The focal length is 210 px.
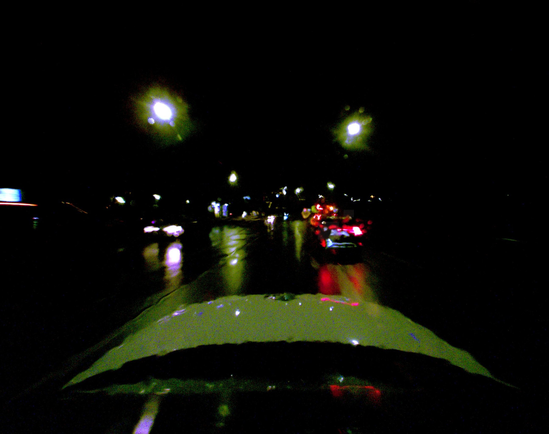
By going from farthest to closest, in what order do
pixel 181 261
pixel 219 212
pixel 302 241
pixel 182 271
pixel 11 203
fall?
pixel 219 212, pixel 11 203, pixel 302 241, pixel 181 261, pixel 182 271

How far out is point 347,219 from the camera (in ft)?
25.0

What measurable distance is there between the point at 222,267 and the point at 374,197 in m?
18.2

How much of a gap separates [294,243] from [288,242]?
1.39 ft

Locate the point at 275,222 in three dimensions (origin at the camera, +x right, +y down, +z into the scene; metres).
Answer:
(-0.86, 1.89, 56.46)

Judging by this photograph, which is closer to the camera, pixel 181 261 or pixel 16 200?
pixel 181 261

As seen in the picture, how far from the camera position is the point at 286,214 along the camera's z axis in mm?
55943

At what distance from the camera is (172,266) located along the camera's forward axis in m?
6.44

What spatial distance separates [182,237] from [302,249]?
28.7 ft

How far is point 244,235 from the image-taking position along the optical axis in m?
16.7

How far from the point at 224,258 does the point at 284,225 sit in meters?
48.6

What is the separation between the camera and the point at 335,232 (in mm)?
7474

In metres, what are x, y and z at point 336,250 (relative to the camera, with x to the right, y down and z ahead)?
(2.10, 1.23, 7.44)

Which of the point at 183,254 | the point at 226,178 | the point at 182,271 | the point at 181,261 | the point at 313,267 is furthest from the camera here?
the point at 226,178

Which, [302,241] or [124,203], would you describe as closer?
[302,241]

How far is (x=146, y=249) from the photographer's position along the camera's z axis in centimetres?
975

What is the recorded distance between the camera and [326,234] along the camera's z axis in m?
7.57

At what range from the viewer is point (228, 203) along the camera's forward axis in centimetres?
4666

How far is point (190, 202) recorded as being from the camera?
64.8 metres

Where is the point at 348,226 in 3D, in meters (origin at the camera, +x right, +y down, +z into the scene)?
(2.53, 0.38, 7.46)

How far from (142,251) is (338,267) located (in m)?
8.36

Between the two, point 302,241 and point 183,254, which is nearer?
point 183,254

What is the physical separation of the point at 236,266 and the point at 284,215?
49.6 metres
